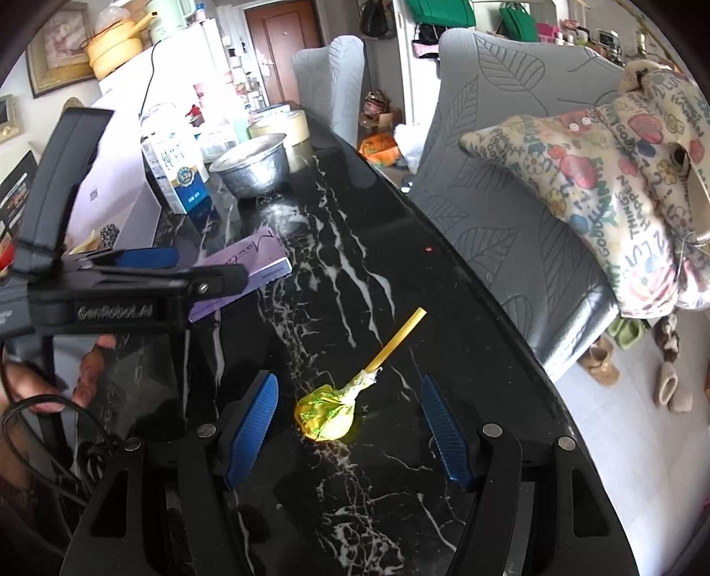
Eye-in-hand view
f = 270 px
How much distance separates the camera from the spot at pixel 327,299?
(A) 18.3 centimeters
(B) 36.8 centimeters
A
I'm trying to figure out if the spot at pixel 270,322 or the spot at pixel 469,203 is closer to the camera. Which?
(A) the spot at pixel 270,322
(B) the spot at pixel 469,203
A
How much more distant than the spot at pixel 550,315 is the spot at pixel 473,101?
(A) 4.6 centimeters
(B) 2.5 centimeters
A
camera to the spot at pixel 179,161 distance pls
(A) 26.8 centimeters
(B) 77.1 centimeters
(C) 45.5 centimeters
(D) 15.8 centimeters
A
